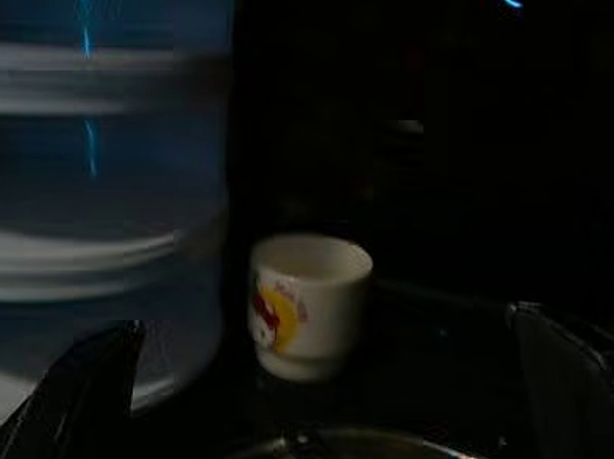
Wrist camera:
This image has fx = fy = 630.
1. How far does the spot at pixel (x=210, y=150) sit from the small white cup located at (x=307, y=303), in inches?
About 5.4 inches
2. Find out if the small white cup located at (x=307, y=303) is farther than 40 inches from the camera
True or false?
False
3. Which of the two, the spot at pixel (x=591, y=409) or the spot at pixel (x=210, y=150), is further from the camera?
The spot at pixel (x=210, y=150)
4. The spot at pixel (x=7, y=100) is how far from the camera, in inches?
About 12.4 inches
5. Camera-to-spot at pixel (x=310, y=306) range, in inches?
About 16.9 inches
6. In three-dimensional space, how far apart are the spot at pixel (x=132, y=86) and the spot at pixel (x=591, y=409), in inches?
About 12.0 inches
